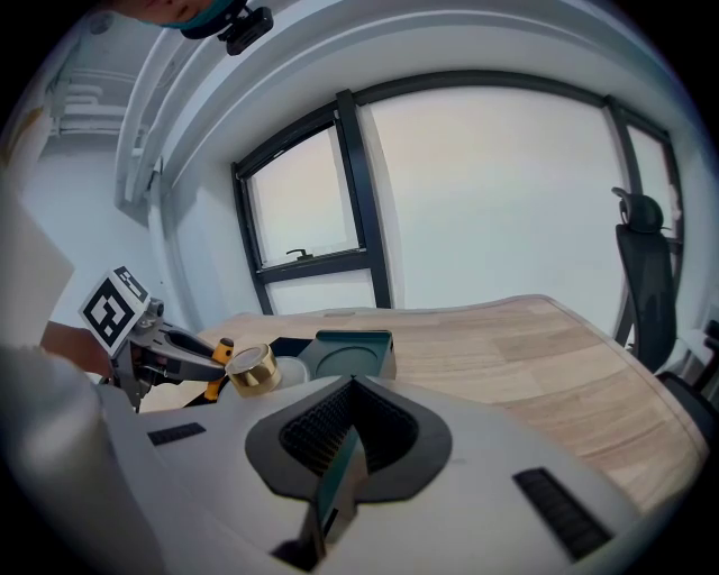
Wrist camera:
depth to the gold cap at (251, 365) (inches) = 3.2
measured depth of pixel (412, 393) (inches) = 3.2
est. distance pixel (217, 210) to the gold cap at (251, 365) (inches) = 49.0
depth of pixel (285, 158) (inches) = 32.4
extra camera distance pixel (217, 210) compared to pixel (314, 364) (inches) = 24.1
